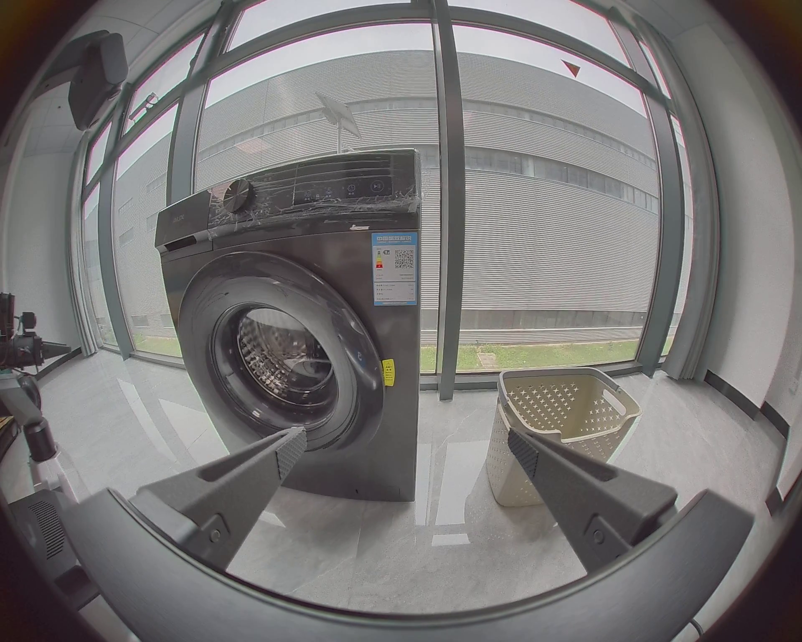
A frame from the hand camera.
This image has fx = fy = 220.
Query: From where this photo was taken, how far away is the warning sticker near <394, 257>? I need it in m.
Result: 0.314 meters
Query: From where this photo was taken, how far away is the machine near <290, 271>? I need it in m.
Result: 0.325 meters
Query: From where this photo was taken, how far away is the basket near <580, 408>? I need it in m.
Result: 0.586 meters
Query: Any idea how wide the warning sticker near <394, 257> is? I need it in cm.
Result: 6.7 centimeters
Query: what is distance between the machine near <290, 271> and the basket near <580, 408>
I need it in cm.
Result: 92.1 centimeters
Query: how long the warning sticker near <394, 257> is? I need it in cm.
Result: 10.8 centimeters
